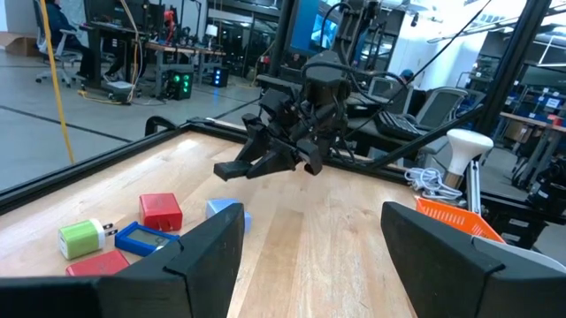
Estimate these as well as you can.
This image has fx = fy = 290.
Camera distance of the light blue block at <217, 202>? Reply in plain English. About 414 millimeters from the camera.
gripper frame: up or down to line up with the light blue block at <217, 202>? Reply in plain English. Move down.
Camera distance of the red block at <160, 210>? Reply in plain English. About 366 millimeters from the camera.
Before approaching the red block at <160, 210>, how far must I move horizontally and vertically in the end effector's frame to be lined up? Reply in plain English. Go 171 millimeters left and 128 millimeters down.
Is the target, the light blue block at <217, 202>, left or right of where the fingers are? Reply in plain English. From what I can see, left.
